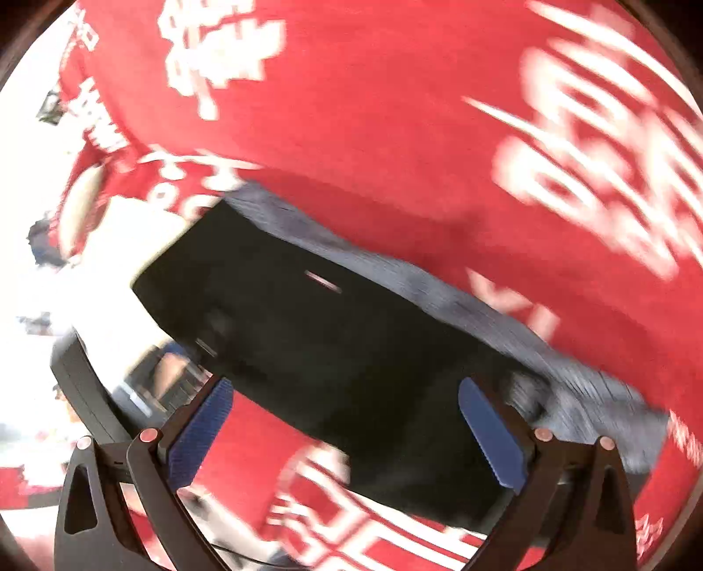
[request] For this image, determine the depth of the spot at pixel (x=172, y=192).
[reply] 44 centimetres
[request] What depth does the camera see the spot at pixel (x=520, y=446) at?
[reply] 6 centimetres
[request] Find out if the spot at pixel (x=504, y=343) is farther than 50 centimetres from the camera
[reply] No
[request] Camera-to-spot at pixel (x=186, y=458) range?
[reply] 7 centimetres
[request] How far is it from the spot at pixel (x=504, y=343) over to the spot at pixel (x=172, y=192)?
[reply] 61 centimetres
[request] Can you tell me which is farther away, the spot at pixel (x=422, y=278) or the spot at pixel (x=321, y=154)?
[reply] The spot at pixel (x=422, y=278)
